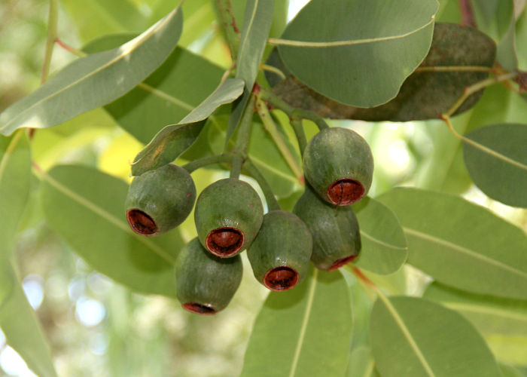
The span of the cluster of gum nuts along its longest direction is 7.6 centimetres.
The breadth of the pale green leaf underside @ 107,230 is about 3.9 centimetres.
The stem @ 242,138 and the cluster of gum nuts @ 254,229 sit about 4.3 centimetres from each other.
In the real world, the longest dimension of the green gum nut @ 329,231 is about 3.0 centimetres.
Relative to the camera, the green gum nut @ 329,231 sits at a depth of 30.2 centimetres.
